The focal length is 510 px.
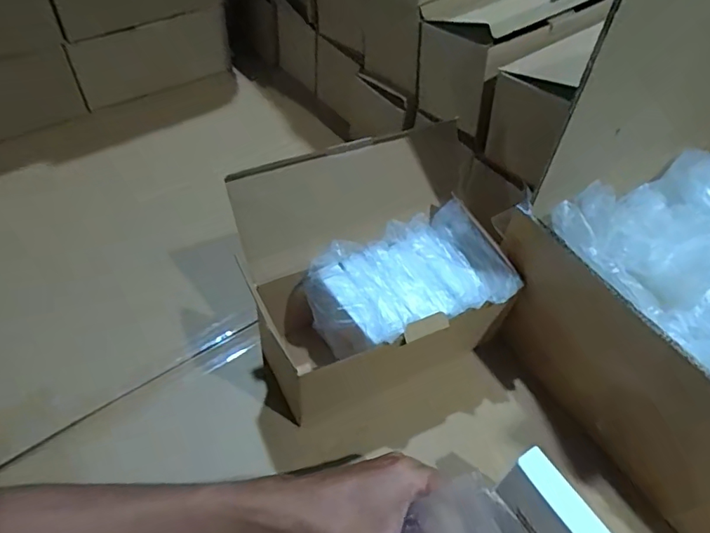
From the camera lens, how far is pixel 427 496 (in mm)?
345

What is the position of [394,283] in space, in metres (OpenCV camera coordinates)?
(0.033, 0.014, 0.429)

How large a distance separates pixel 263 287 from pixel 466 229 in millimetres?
193

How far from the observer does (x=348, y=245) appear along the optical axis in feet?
1.43

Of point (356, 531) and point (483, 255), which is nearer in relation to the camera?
point (356, 531)

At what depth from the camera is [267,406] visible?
0.45 metres

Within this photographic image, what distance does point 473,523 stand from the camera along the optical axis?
0.34 meters

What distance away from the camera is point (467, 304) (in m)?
0.42

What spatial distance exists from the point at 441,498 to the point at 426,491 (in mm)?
11

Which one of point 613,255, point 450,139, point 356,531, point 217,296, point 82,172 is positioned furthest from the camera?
point 82,172

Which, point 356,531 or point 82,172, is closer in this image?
point 356,531

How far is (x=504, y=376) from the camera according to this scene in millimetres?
493

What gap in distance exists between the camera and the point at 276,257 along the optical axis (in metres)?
0.42

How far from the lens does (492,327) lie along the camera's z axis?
49.0cm

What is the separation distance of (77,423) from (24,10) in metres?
0.43

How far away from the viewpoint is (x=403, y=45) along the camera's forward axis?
57.2 centimetres

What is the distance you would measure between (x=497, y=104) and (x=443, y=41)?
3.39 inches

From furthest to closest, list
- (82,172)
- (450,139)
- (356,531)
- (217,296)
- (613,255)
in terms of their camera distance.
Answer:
1. (82,172)
2. (217,296)
3. (450,139)
4. (613,255)
5. (356,531)

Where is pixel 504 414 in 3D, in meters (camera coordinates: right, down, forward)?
(0.136, 0.135, 0.466)

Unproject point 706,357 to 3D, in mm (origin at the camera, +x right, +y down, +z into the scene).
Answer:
(259, 67, 377)

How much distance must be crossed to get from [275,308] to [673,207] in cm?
38.2

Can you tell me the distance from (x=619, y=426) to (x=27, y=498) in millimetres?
465

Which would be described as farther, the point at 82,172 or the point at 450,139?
the point at 82,172
